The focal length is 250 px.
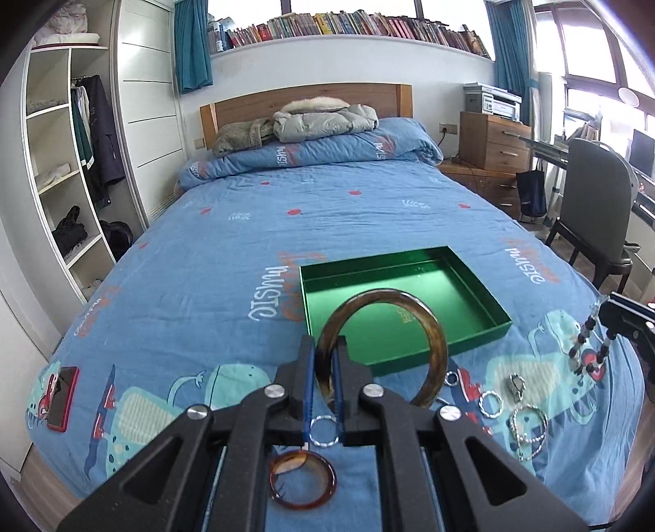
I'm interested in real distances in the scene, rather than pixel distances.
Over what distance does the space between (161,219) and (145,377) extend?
846 millimetres

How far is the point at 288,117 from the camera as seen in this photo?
1.21 m

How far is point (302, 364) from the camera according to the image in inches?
3.79

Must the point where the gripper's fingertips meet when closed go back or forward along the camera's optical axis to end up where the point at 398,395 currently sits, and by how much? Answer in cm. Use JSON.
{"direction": "back", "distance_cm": 5.5}

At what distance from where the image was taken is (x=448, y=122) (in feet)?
5.21

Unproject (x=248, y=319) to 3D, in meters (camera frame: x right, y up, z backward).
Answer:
(-0.124, -0.072, -0.396)

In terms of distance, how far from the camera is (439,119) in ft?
5.18

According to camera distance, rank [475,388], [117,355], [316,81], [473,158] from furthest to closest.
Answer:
[473,158] → [316,81] → [117,355] → [475,388]

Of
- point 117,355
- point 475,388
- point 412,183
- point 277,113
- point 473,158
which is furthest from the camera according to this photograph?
point 473,158

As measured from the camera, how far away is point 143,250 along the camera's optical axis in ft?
2.27

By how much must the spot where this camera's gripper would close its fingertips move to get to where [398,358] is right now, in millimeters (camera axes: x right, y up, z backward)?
(90, -64, -150)

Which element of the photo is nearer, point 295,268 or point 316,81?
point 295,268

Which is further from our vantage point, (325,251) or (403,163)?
(403,163)

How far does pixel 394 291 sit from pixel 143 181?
5.475 ft

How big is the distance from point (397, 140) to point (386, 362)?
1361 mm

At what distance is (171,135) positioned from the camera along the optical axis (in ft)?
4.67

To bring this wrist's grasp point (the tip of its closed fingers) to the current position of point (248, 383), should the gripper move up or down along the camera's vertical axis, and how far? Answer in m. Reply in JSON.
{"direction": "down", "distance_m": 0.111}

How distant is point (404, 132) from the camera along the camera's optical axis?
1268 millimetres

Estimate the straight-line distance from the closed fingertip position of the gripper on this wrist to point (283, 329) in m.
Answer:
0.26

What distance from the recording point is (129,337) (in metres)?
0.38

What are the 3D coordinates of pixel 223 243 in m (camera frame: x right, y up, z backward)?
(-0.269, 0.087, -0.630)

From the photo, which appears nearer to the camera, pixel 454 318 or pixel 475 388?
pixel 475 388

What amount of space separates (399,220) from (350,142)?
2.767 ft

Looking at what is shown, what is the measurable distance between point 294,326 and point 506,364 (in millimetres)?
330

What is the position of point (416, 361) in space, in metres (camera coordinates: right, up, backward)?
(0.118, -0.111, -0.295)

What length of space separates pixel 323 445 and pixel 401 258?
1.166 ft

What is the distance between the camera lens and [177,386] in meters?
0.30
